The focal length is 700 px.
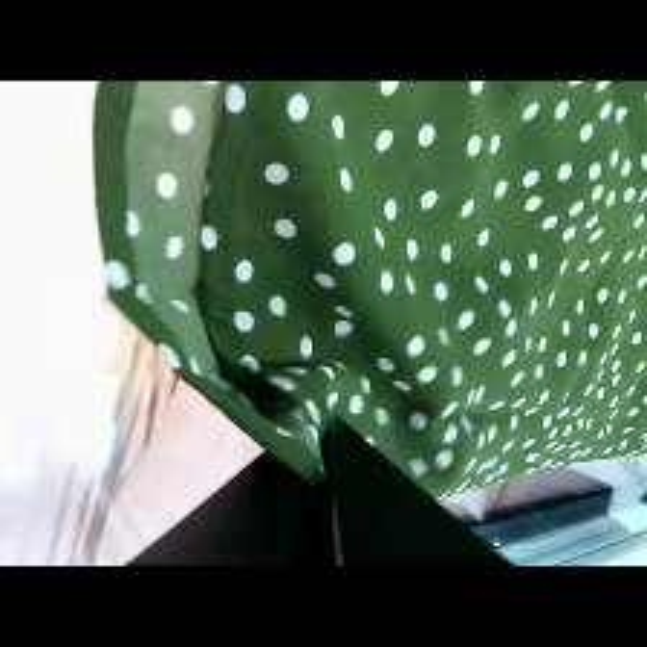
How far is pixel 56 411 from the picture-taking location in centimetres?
15.5

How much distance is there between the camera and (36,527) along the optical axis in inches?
6.67
